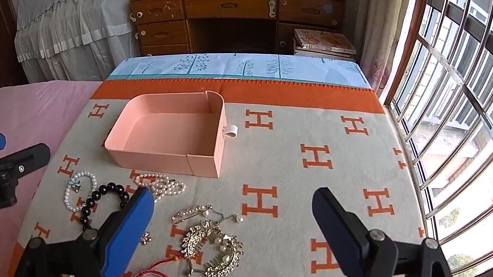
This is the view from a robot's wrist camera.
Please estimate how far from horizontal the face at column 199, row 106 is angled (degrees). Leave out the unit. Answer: 86
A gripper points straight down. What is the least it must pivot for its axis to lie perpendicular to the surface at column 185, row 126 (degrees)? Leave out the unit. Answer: 1
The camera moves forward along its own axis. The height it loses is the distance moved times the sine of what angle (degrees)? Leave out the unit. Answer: 50
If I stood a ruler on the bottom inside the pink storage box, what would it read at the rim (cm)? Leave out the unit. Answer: 4.6
